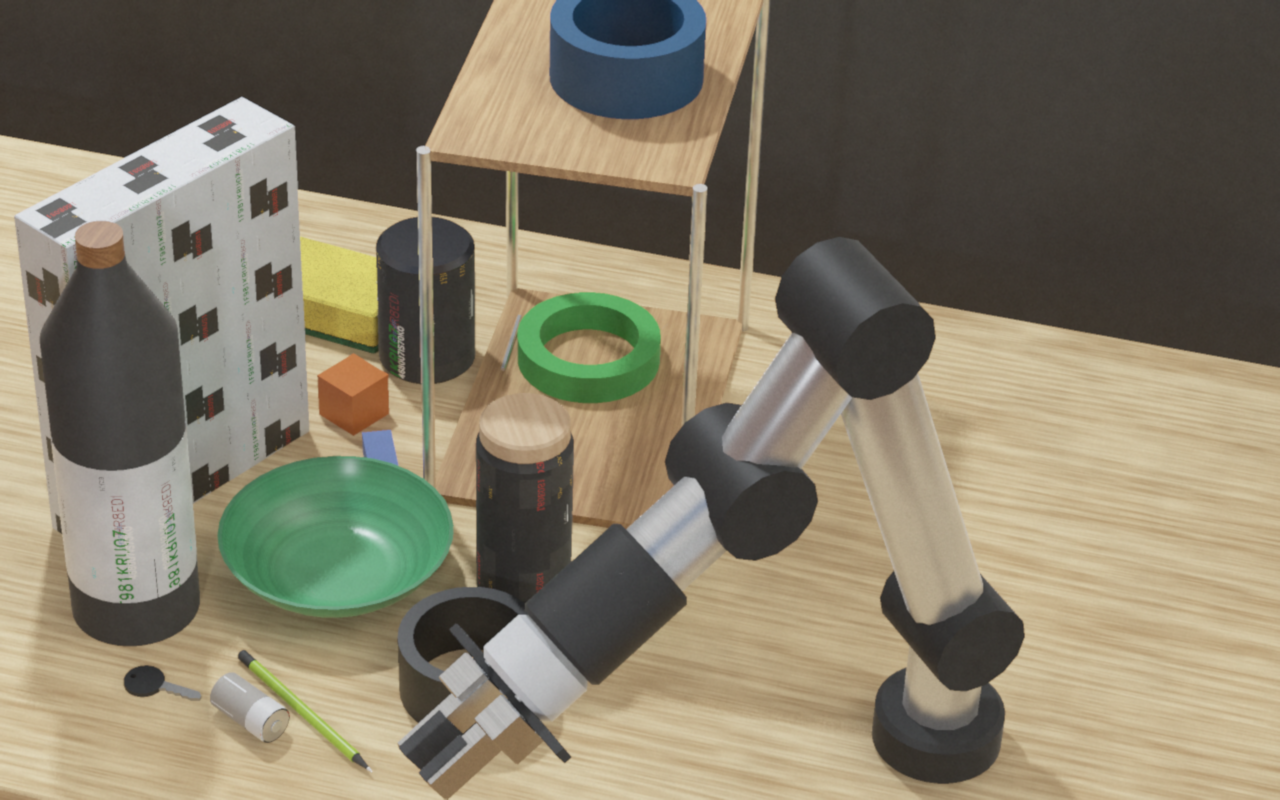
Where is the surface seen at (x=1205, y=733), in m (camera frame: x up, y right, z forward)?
(-0.223, 0.378, 1.956)

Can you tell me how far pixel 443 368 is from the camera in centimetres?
221.6

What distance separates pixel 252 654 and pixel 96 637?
0.107 meters

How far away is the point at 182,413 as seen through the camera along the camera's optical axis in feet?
6.287

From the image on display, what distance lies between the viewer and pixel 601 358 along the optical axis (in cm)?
224.8

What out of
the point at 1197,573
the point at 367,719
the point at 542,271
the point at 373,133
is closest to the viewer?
the point at 367,719

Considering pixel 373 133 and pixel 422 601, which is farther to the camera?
pixel 373 133

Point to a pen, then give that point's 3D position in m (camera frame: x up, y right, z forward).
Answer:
(302, 709), at (-0.205, -0.223, 1.938)

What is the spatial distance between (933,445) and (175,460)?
0.512 meters

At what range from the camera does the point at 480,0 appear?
244.0 centimetres

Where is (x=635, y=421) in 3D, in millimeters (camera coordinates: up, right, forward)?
(-16, -3, 2188)

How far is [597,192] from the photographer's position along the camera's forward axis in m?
2.526

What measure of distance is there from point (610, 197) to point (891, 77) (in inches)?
11.26

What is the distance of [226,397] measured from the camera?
2.084m

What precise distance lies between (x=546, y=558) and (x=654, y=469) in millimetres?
179

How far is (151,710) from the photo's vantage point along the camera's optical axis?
1.943 m

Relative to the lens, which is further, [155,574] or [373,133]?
[373,133]

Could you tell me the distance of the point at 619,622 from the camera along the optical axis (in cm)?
170.1
